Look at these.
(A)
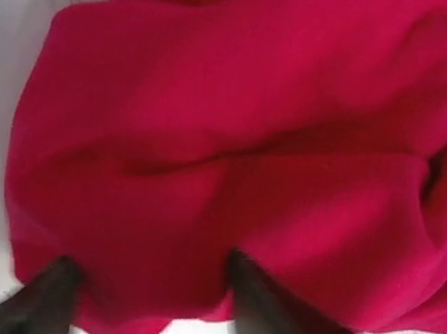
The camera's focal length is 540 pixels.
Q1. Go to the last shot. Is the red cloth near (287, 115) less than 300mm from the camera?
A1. yes

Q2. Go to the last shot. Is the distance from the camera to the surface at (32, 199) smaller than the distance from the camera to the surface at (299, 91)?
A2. yes

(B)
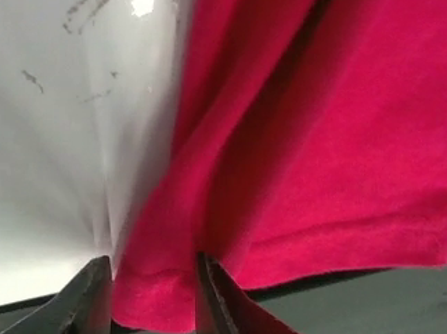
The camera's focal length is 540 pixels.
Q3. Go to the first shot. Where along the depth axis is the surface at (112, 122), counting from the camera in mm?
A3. roughly 127mm

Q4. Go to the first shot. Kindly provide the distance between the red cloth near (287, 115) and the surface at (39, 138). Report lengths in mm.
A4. roughly 67mm

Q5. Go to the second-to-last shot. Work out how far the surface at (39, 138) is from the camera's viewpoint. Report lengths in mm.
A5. roughly 127mm

